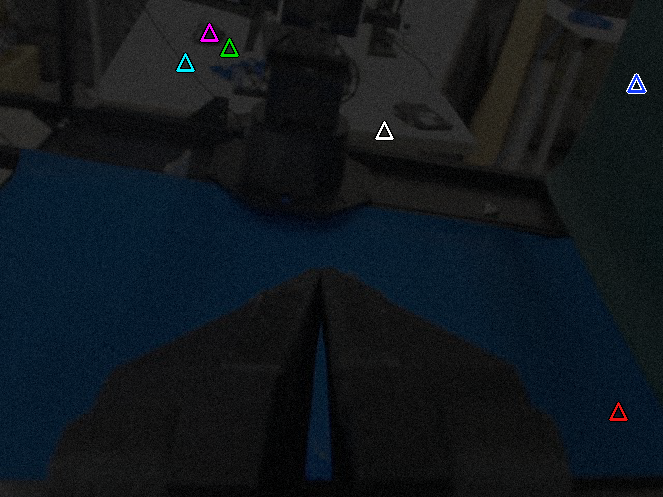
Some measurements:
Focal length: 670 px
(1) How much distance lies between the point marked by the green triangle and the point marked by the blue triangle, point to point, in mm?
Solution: 929
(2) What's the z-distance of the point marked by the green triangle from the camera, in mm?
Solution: 1407
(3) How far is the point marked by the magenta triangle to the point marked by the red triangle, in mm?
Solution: 1147
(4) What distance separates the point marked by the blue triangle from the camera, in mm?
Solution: 684
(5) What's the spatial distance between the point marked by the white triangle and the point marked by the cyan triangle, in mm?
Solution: 419
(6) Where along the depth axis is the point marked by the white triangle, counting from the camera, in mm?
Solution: 1129
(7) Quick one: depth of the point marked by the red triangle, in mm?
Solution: 566
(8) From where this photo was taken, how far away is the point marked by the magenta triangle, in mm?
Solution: 1410
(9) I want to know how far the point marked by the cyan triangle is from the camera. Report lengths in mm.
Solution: 1270
